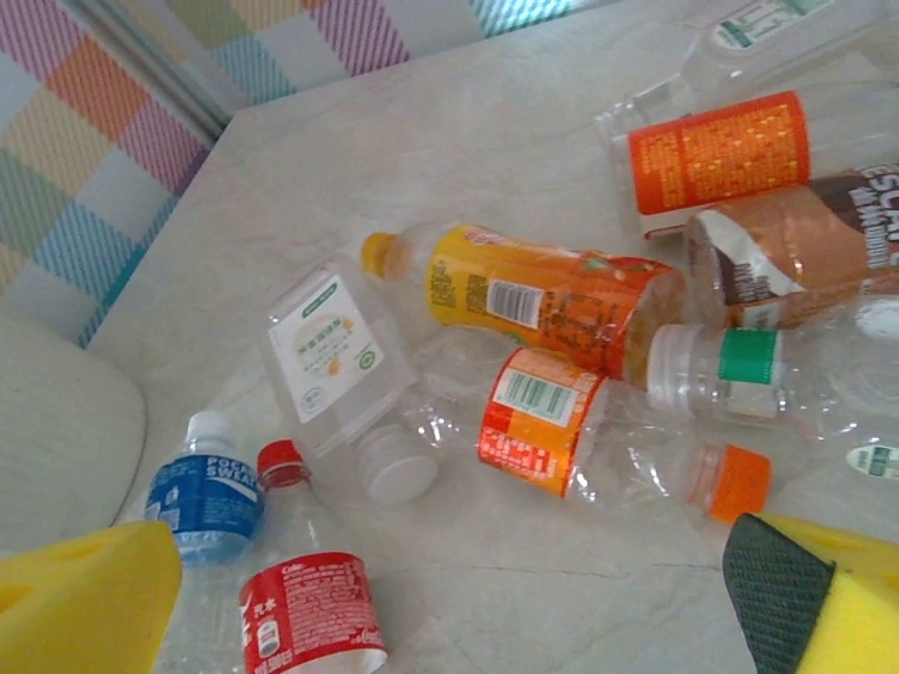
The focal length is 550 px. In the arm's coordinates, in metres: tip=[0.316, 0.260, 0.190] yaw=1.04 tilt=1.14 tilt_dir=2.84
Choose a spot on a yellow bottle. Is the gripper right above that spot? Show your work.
Yellow bottle: at (548, 302)
Spot straight below the gripper: (647, 654)
Gap right in the image ≈ -0.004 m
Gap up in the image ≈ 0.140 m
Image right, in the arm's axes = (cos(yaw), sin(yaw)) = (cos(1.04), sin(1.04)) = (0.506, 0.862)
Image up, in the arm's axes = (-sin(yaw), cos(yaw)) = (-0.862, 0.506)
Move = gap right · image right + gap up · image up = -0.004 · (0.506, 0.862) + 0.140 · (-0.862, 0.506) = (-0.123, 0.067) m
Goal = tip + move = (0.316, 0.260) + (-0.123, 0.067) = (0.193, 0.327) m
Distance to move = √((-0.123)² + 0.067²) = 0.140 m
Lined up (within 0.02 m)? 0.140 ≥ 0.02, so no
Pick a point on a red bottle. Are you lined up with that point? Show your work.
Red bottle: at (309, 618)
Spot straight below the gripper: (647, 654)
Gap right in the image ≈ -0.129 m
Gap up in the image ≈ 0.016 m
Image right, in the arm's axes = (cos(yaw), sin(yaw)) = (cos(1.04), sin(1.04)) = (0.506, 0.862)
Image up, in the arm's axes = (-sin(yaw), cos(yaw)) = (-0.862, 0.506)
Move = gap right · image right + gap up · image up = -0.129 · (0.506, 0.862) + 0.016 · (-0.862, 0.506) = (-0.079, -0.103) m
Goal = tip + move = (0.316, 0.260) + (-0.079, -0.103) = (0.237, 0.157) m
Distance to move = √((-0.079)² + (-0.103)²) = 0.130 m
Lined up (within 0.02 m)? 0.130 ≥ 0.02, so no
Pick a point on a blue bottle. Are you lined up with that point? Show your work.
Blue bottle: at (204, 490)
Spot straight below the gripper: (647, 654)
Gap right in the image ≈ -0.216 m
Gap up in the image ≈ 0.088 m
Image right, in the arm's axes = (cos(yaw), sin(yaw)) = (cos(1.04), sin(1.04)) = (0.506, 0.862)
Image up, in the arm's axes = (-sin(yaw), cos(yaw)) = (-0.862, 0.506)
Move = gap right · image right + gap up · image up = -0.216 · (0.506, 0.862) + 0.088 · (-0.862, 0.506) = (-0.185, -0.142) m
Goal = tip + move = (0.316, 0.260) + (-0.185, -0.142) = (0.131, 0.118) m
Distance to move = √((-0.185)² + (-0.142)²) = 0.233 m
Lined up (within 0.02 m)? 0.233 ≥ 0.02, so no
